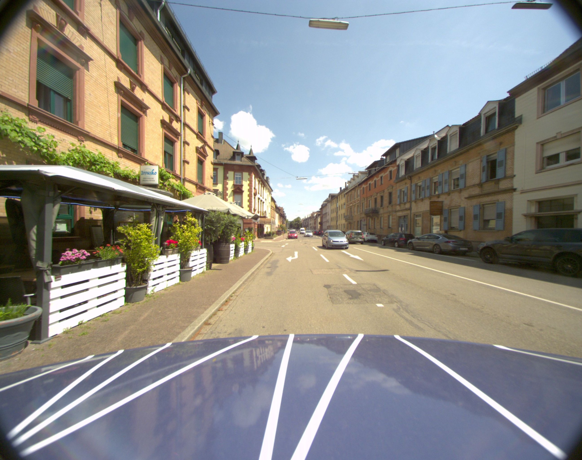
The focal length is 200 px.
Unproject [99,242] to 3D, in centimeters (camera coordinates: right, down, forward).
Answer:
(-669, 36, 709)

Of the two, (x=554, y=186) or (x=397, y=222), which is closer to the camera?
(x=554, y=186)

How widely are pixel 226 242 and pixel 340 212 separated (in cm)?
5262

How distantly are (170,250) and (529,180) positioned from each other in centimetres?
1805

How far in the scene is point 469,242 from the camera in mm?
12966

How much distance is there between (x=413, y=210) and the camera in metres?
23.0

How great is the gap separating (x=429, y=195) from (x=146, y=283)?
23.4 metres

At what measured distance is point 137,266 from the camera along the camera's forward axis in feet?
14.1

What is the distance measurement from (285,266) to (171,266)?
514cm

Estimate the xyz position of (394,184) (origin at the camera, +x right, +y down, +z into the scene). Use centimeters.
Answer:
(1366, -639, 2721)

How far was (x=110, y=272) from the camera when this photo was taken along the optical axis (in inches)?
142

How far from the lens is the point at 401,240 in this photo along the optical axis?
18.7m

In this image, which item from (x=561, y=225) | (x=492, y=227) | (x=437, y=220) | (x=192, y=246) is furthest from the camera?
(x=437, y=220)

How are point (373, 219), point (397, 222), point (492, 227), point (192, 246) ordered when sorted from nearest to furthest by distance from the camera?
point (192, 246) → point (492, 227) → point (397, 222) → point (373, 219)

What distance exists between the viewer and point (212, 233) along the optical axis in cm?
750

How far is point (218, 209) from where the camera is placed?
9.77 m

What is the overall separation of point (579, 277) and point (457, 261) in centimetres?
473

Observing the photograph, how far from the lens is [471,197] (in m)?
15.4

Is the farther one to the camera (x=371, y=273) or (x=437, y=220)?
(x=437, y=220)

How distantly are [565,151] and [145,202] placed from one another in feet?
59.5

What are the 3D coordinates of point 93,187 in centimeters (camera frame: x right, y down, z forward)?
(-384, -87, 395)

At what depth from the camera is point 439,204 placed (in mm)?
18360

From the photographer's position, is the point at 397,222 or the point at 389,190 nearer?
the point at 397,222
